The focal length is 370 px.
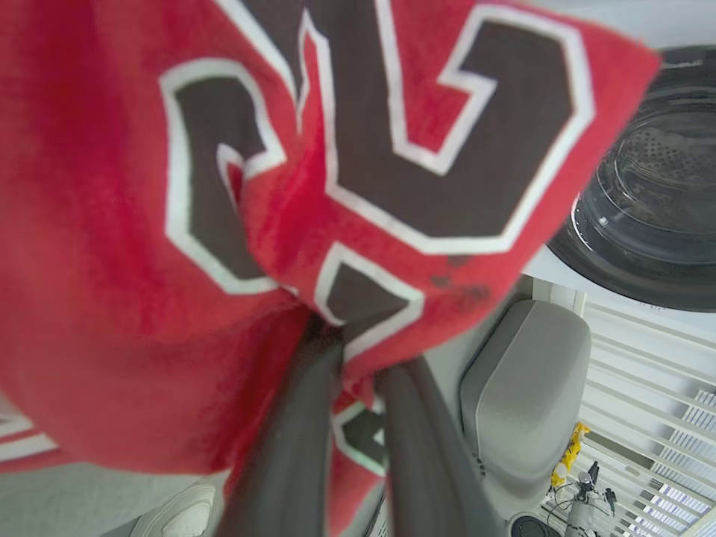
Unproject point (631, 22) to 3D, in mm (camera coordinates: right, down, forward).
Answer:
(408, -368, 528)

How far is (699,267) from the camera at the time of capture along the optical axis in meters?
0.677

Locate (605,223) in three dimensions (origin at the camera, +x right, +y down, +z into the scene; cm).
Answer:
(52.0, -9.5, 76.9)

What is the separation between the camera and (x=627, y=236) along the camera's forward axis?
0.739 meters

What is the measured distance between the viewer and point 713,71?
0.476 metres

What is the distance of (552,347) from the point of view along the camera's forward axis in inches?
53.08

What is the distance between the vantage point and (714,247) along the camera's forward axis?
0.662m

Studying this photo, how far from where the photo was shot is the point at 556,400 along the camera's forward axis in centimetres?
125.3

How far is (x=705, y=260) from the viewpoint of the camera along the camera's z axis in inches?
26.40

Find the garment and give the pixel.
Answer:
(98, 223)

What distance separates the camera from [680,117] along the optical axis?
1.812 ft
